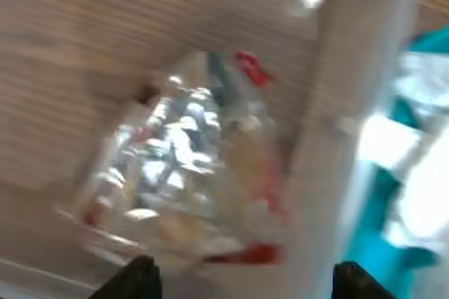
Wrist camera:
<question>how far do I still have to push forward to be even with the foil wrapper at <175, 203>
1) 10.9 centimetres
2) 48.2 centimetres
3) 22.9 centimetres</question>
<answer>1</answer>
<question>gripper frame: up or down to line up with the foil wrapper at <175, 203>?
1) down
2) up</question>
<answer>1</answer>
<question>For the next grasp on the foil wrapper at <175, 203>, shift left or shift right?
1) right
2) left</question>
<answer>2</answer>
